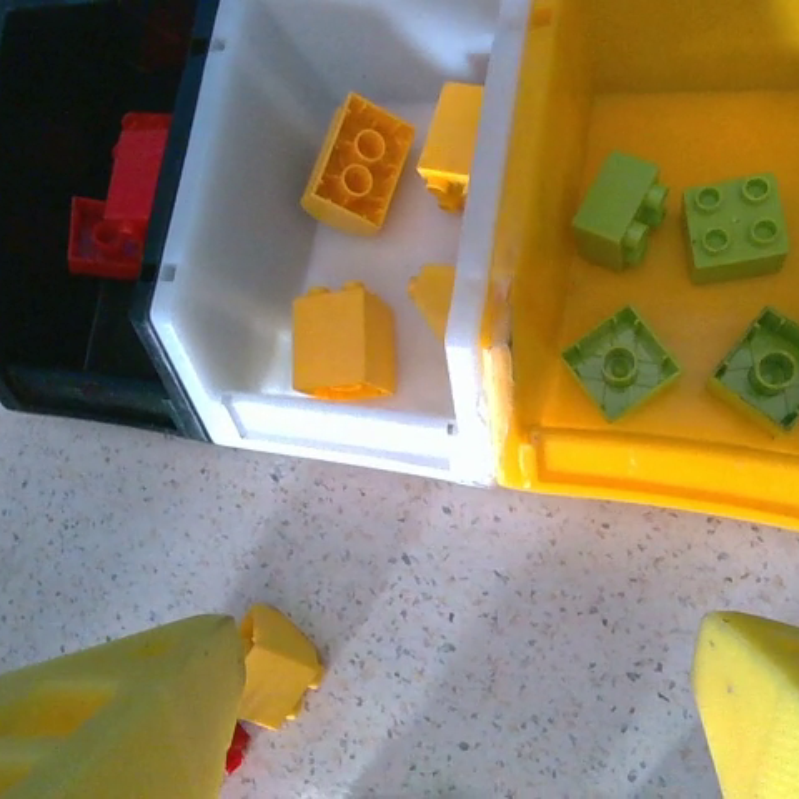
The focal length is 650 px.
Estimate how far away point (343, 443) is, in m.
0.25
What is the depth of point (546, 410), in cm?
24.2
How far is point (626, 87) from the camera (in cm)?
26.3
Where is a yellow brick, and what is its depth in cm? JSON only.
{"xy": [345, 328], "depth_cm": 25.5}
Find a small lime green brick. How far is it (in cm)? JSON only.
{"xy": [623, 207], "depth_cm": 22.9}
